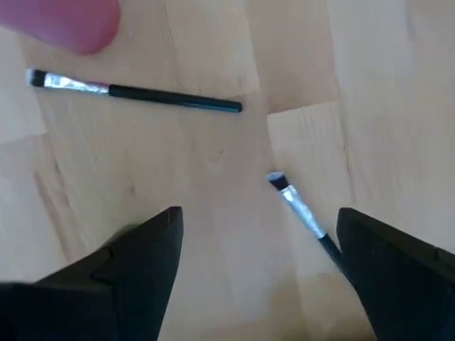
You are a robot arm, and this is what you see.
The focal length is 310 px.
Please estimate the fingertips' distance from the red bottle located at (75, 24).
Answer:
about 13.0 cm
What tool-frame translation puts the tip on the brush located at (41, 79)?
Answer:
13.1 cm left, 4.1 cm up and 10.2 cm forward
